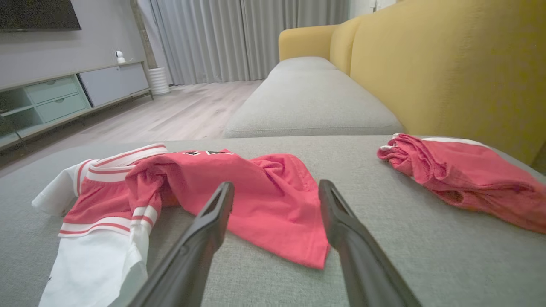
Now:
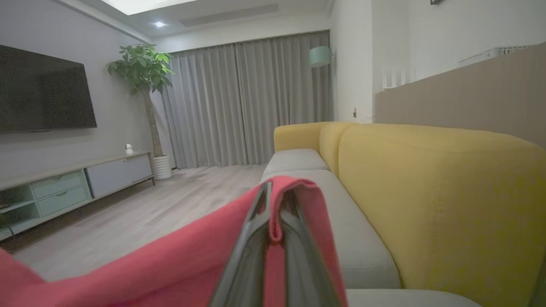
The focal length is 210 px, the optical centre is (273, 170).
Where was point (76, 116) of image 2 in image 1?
[55, 14]
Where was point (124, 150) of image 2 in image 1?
[115, 58]
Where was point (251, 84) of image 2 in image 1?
out of view
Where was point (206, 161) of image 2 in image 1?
[204, 77]
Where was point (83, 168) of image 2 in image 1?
[76, 73]
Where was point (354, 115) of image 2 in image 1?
[373, 10]
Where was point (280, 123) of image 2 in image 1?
[286, 28]
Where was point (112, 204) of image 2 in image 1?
[113, 115]
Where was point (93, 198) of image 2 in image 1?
[92, 107]
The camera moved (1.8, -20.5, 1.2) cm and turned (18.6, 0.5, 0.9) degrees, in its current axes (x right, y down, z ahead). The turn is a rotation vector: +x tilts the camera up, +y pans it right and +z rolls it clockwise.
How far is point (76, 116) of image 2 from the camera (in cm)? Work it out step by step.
In image 1: (55, 14)
Lens distortion: too large to triangulate
Depth by eye ≈ 214.0 cm
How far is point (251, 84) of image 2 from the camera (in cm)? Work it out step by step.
In image 1: out of view, so can't triangulate
Depth by eye ≈ 358.4 cm
